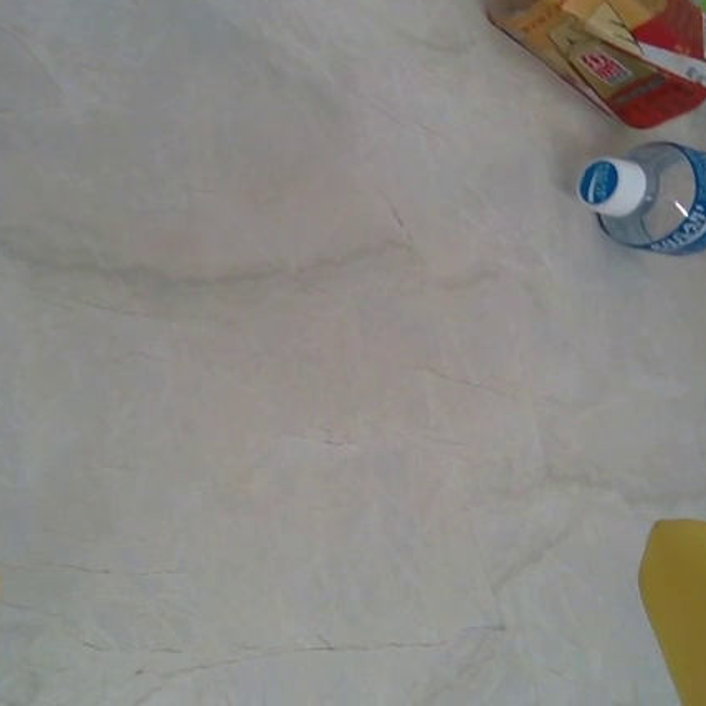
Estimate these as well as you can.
Operator: Which way, right or left, should you tell someone standing behind the camera and facing the same way to turn so the blue-labelled bottle located at (677, 197) is straight ahead?
Robot: right
Operator: Sliding the camera sideways to centre the amber bottle located at (602, 20), which way should it move, left or right?
Robot: right
Operator: Suppose the image is rotated 180 degrees. Which of the blue-labelled bottle located at (677, 197) or the amber bottle located at (602, 20) would end up nearer the top edge?
Robot: the blue-labelled bottle
Operator: If a tool sits on the left side of the amber bottle located at (602, 20) in the camera's view and pushes it sideways, will the amber bottle located at (602, 20) move away from the gripper?
Robot: yes
Operator: A puck slides from the blue-labelled bottle located at (677, 197) horizontally toward the right border of the image. Will it go over the image's central vertical line?
Robot: no
